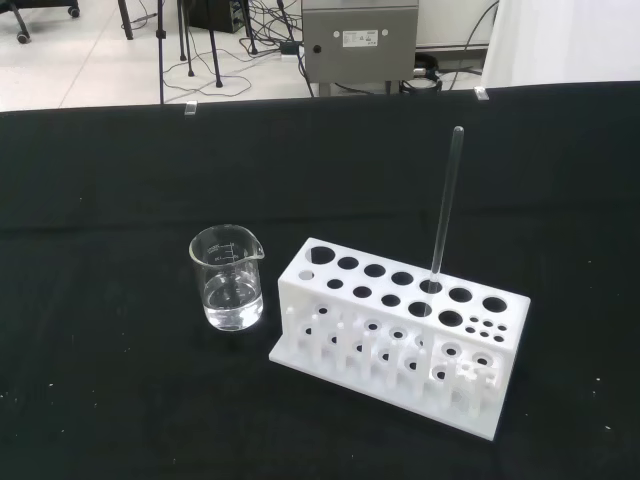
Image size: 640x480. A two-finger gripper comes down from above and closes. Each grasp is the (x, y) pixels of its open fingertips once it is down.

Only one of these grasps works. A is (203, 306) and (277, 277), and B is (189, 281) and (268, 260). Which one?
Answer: B

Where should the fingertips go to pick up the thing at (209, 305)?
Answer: [[184, 274], [271, 258]]

